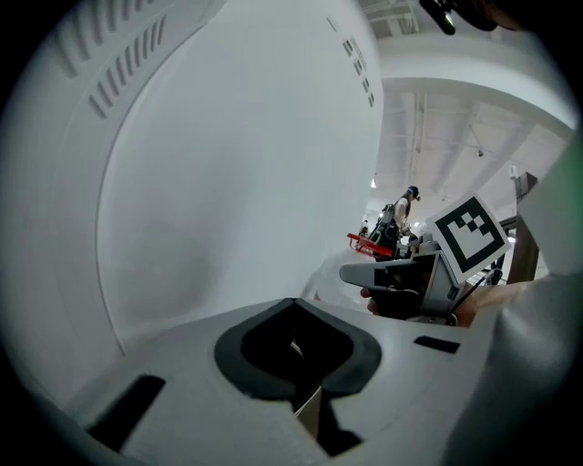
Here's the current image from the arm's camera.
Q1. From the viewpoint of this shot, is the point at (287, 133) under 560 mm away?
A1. yep

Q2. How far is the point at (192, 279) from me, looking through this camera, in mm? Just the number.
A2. 226

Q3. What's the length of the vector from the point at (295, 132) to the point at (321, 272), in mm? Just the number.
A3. 526

